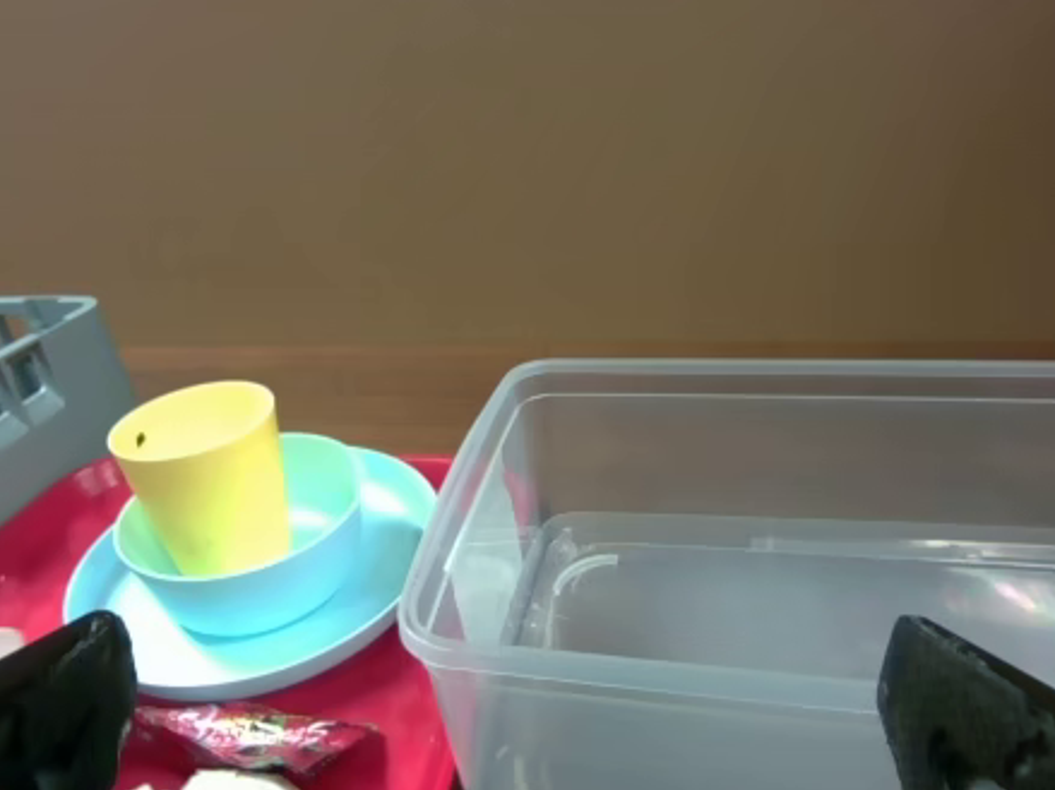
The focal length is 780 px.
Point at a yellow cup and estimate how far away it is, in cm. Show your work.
Position in the image: (195, 440)
Opposite edges: (133, 488), (281, 471)
Size in pixels = √((281 − 133)² + (488 − 471)²) = 149 px
Actual size ≈ 6.3 cm
Distance from the camera = focal length × actual size ÷ size in pixels = 780 × 6.3 ÷ 149 = 33.0 cm
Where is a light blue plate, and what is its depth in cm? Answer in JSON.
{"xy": [203, 668], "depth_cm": 32.9}
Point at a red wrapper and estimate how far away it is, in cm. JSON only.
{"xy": [239, 735], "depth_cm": 28.9}
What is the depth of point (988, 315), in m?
0.565
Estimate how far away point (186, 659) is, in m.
0.334
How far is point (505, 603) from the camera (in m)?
0.330
